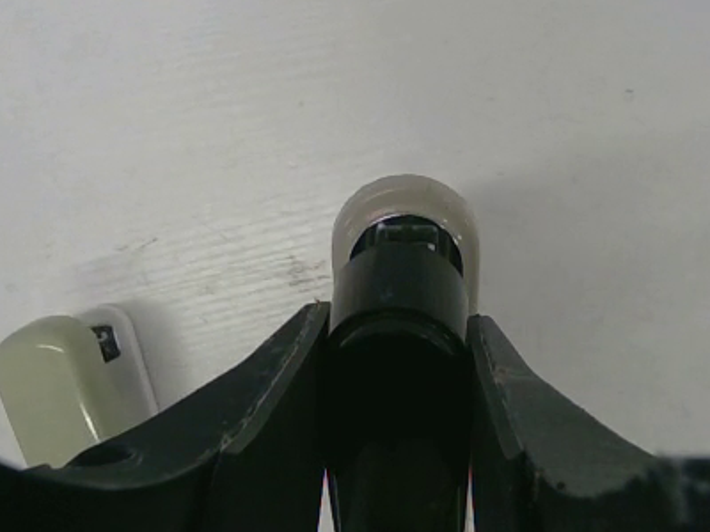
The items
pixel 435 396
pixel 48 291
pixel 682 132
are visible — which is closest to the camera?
pixel 435 396

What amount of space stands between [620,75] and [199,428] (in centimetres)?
22.6

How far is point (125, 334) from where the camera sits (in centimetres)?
26.6

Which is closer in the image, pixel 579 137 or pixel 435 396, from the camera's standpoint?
pixel 435 396

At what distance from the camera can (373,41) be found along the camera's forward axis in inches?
10.28

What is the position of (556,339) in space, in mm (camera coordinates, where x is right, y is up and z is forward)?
(76, -28, 258)

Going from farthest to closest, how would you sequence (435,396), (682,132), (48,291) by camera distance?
(48,291)
(682,132)
(435,396)

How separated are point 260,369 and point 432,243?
2.09 inches

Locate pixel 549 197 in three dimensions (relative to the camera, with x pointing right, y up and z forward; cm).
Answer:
(7.3, 2.6, 25.7)

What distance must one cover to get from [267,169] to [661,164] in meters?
0.149

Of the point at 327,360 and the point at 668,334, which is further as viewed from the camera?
the point at 668,334

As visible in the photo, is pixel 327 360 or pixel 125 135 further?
pixel 125 135

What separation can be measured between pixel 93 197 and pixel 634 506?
266 mm

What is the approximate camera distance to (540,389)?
9.8 centimetres

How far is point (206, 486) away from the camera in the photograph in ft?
0.120

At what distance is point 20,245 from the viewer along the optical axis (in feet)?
0.896

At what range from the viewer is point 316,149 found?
26.4 cm

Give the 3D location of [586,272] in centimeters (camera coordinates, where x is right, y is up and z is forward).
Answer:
(8.7, -0.2, 25.6)

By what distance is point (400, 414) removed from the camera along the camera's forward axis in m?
0.090

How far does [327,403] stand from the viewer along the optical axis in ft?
0.307

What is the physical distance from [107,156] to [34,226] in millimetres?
38

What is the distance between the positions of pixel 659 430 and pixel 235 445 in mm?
222

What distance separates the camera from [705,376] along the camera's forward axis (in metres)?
0.254
